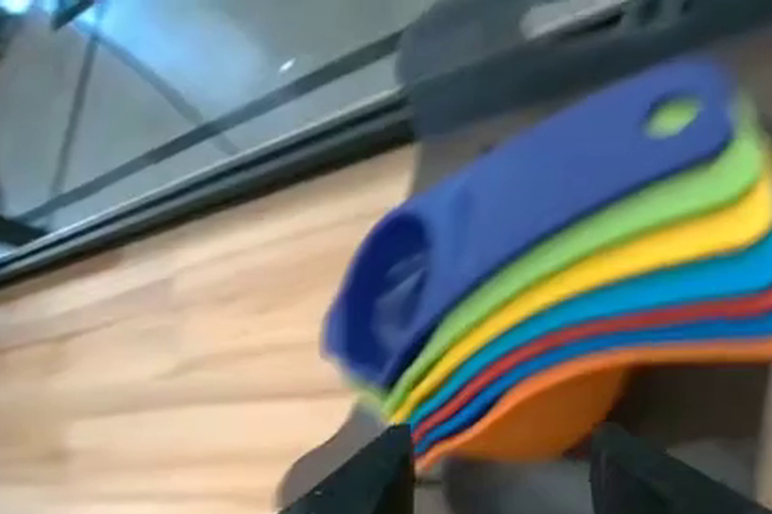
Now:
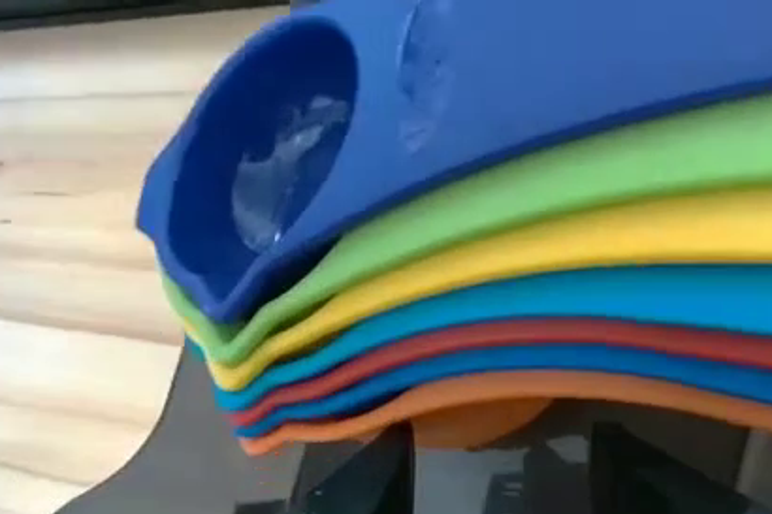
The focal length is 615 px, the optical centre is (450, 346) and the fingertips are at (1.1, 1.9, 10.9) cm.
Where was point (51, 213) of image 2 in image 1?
[271, 323]
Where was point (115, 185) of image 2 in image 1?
[310, 295]
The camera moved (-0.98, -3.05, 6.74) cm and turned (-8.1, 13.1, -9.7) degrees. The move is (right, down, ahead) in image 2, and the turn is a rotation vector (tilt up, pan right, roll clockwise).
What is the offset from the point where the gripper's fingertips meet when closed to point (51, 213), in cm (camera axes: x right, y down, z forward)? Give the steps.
Same point in image 1: (271, 323)
Lens distortion: small
Corrected for the turn = (271, 323) rotated by (8.1, -13.1, 9.7) degrees = (115, 181)
Shift in x = 115 - 51 = 64 px
Pixels from centre = 115 - 450 = -335 px
Depth = (focal length · move right - pixels from centre · move ahead) / shift = (615 · (-0.98) - (-335) · 6.74) / 64 = (-602.7 - (-2257.9)) / 64 = 1655.2 / 64 = 25.9 cm
Right of the camera ≈ -17.0 cm
Down from the camera ≈ -5.7 cm
Offset = (right, down, depth) - fingertips = (-17.0, -5.7, 25.9) - (1.1, 1.9, 10.9) = (-18.1, -7.6, 15.0) cm
Would closing now pinch that exact spot? no
